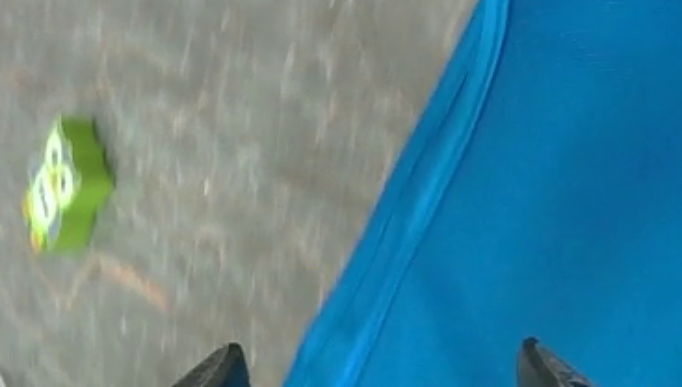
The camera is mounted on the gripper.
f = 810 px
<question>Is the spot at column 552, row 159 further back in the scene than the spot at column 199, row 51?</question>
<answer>No</answer>
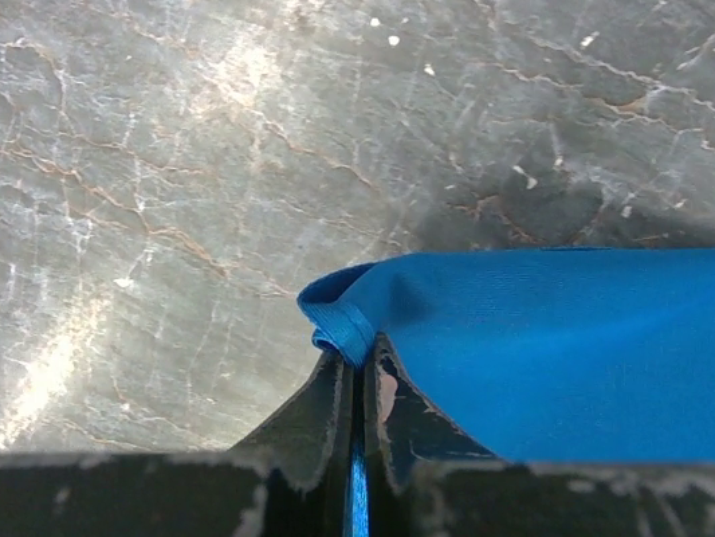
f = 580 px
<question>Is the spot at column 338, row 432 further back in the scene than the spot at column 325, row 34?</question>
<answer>No</answer>
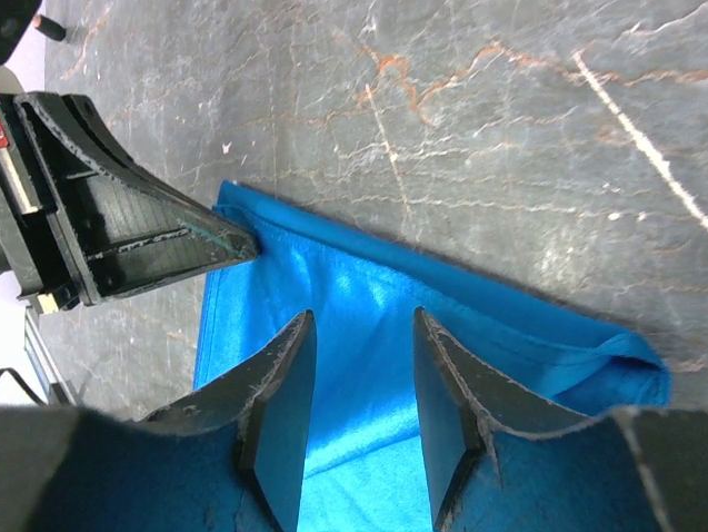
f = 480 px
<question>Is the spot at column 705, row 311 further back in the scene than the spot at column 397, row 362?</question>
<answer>No</answer>
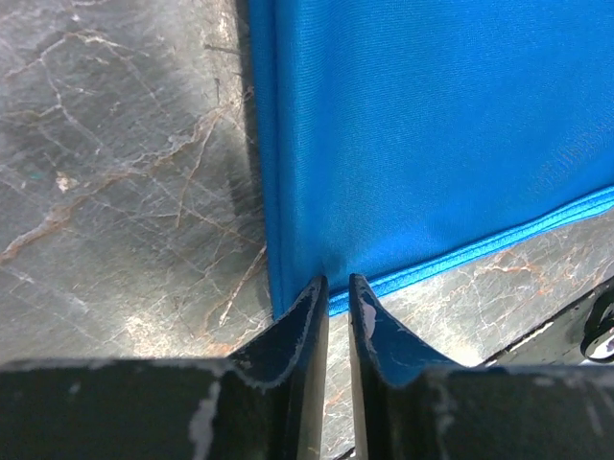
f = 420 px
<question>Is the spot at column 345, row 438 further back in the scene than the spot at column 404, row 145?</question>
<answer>Yes</answer>
